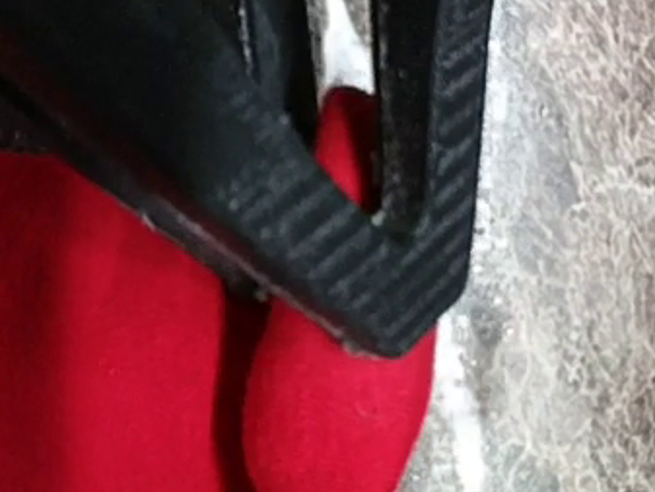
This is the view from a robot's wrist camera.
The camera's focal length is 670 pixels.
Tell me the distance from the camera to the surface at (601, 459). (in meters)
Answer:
0.111
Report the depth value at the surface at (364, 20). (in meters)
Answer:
0.106
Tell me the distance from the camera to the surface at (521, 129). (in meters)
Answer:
0.110
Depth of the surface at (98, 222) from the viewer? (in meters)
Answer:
0.096
